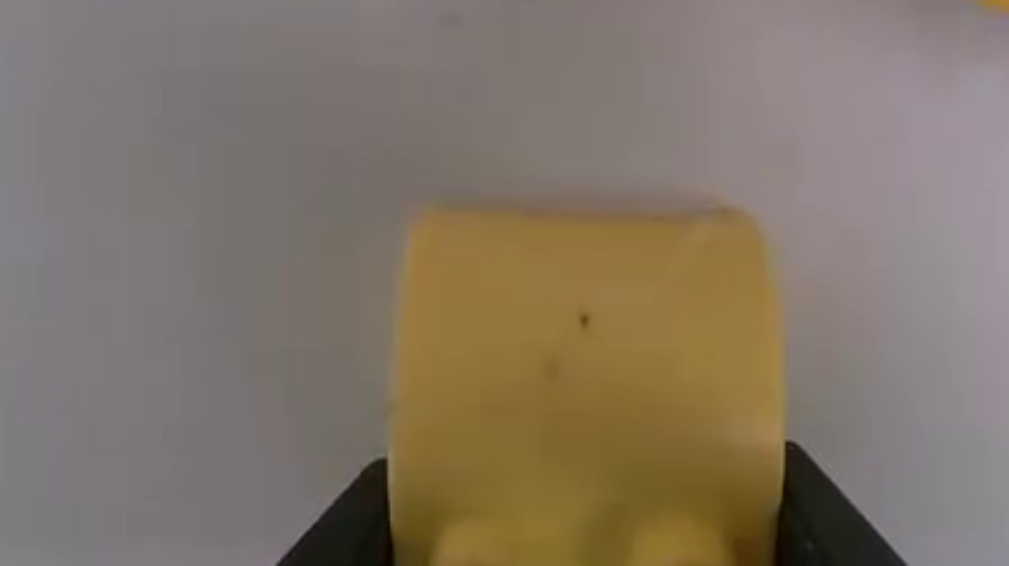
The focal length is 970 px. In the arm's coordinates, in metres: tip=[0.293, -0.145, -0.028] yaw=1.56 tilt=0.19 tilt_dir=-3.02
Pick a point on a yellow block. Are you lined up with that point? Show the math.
Yellow block: at (590, 430)
Going straight down, the gripper lands at: (585, 505)
Error right in the image ≈ 0.001 m
Error up in the image ≈ 0.018 m
Image right, in the arm's axes = (cos(yaw), sin(yaw)) = (cos(1.56), sin(1.56)) = (0.011, 1.000)
Image up, in the arm's axes = (-sin(yaw), cos(yaw)) = (-1.000, 0.011)
Move = error right * image right + error up * image up = 0.001 * (0.011, 1.000) + 0.018 * (-1.000, 0.011) = (-0.018, 0.001) m
New position = tip + move = (0.293, -0.145) + (-0.018, 0.001) = (0.275, -0.144) m
Distance to move = sqrt((-0.018)^2 + 0.001^2) = 0.018 m
Lined up (within 0.02 m)? 0.018 < 0.02, so yes
